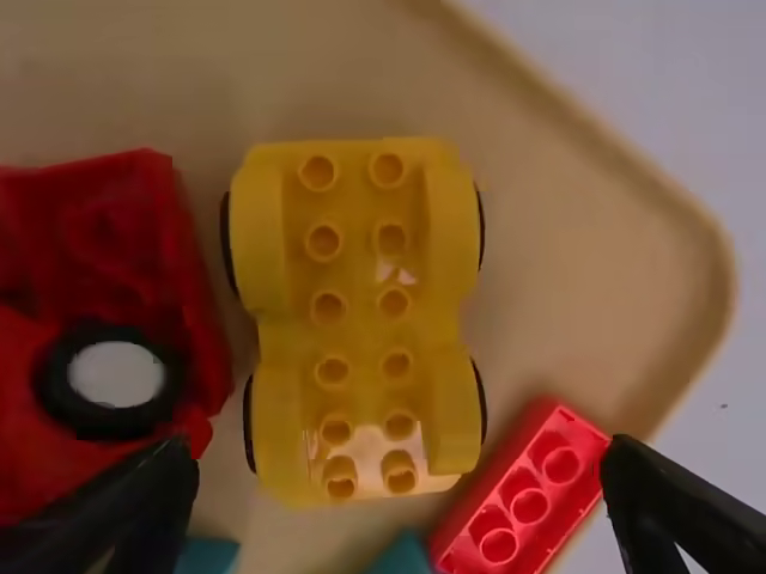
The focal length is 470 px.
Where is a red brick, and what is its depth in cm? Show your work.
Position in the image: (522, 490)
Edges: (485, 474), (568, 536)
Size in the image = √((568 − 485)² + (536 − 474)²) = 104 px
Real size ≈ 3.3 cm
Depth = focal length × real size / size in the image = 470 × 3.3 / 104 = 14.9 cm
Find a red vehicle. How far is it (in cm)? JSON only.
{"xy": [108, 310], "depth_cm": 11.0}
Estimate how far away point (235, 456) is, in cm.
14.4
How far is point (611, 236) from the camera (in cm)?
14.5
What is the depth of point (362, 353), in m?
0.120
